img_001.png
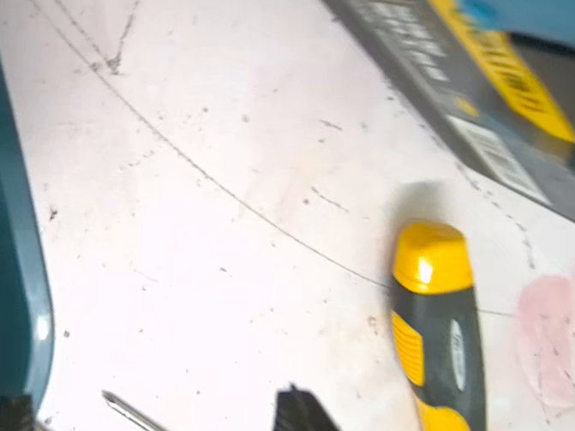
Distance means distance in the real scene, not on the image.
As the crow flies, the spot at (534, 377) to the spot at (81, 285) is 0.252 m.
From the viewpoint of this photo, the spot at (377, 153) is 0.245 m away.
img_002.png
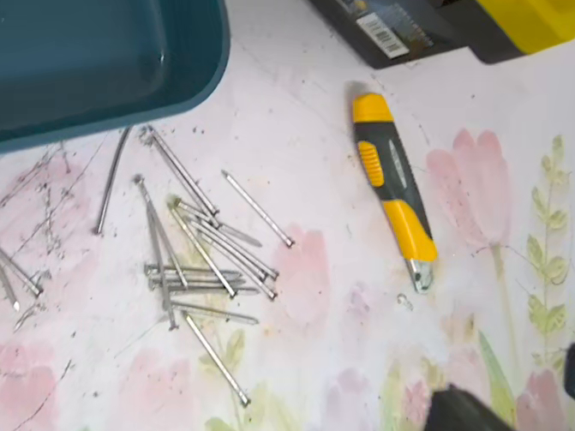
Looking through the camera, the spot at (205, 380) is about 0.403 m away.
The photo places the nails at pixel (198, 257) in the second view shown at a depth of 0.402 m.
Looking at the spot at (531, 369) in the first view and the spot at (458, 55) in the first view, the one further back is the spot at (531, 369) in the first view.
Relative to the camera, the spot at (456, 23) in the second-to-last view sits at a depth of 0.146 m.
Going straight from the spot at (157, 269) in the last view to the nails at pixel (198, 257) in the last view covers 0.033 m.
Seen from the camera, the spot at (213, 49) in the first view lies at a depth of 0.191 m.
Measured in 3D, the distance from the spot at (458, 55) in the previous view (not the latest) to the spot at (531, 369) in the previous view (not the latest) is 0.231 m.
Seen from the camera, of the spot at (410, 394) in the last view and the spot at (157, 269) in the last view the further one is the spot at (410, 394) in the last view.
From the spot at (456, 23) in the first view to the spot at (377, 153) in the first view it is 0.101 m.
